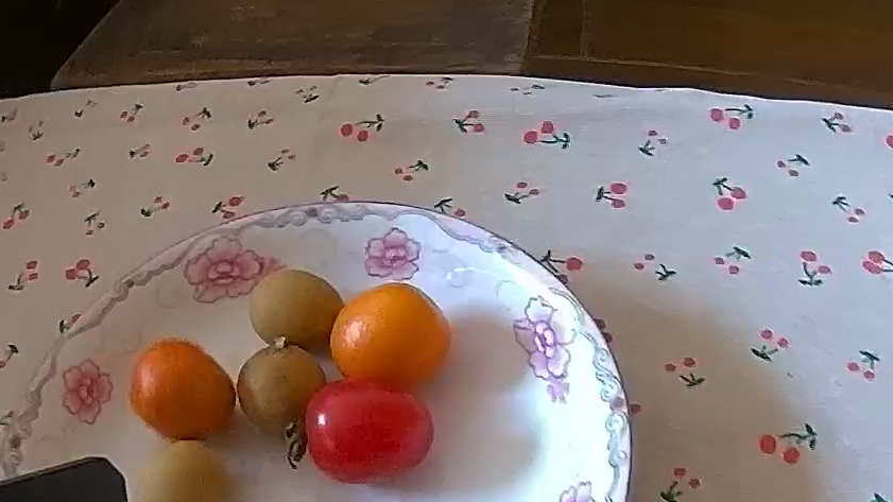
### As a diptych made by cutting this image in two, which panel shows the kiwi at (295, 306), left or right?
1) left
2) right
1

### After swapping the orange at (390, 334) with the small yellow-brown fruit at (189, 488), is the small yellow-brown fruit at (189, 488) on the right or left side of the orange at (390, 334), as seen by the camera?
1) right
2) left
1

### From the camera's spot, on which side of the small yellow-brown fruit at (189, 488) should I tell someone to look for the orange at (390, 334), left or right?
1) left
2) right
2

